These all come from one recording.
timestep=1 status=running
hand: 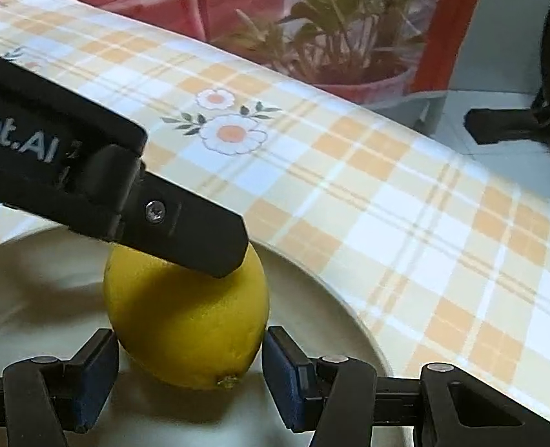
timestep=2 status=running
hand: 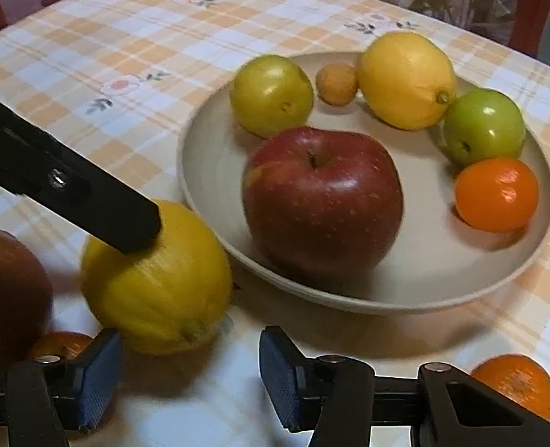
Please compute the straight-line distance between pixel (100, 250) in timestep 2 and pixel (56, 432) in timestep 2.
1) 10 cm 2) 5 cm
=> 1
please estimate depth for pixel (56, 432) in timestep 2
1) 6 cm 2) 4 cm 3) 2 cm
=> 1
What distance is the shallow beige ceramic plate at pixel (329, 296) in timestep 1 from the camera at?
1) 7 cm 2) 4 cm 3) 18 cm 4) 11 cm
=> 3
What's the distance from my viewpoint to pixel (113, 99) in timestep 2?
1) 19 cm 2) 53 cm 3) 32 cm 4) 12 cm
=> 3
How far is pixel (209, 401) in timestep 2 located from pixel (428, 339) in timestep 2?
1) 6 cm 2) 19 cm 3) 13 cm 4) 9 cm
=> 4
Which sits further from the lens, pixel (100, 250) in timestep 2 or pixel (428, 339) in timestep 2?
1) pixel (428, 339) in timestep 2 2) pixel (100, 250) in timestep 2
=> 1
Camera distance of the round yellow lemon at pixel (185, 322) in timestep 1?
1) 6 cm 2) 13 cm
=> 2
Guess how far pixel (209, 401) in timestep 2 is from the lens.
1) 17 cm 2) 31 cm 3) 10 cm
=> 1
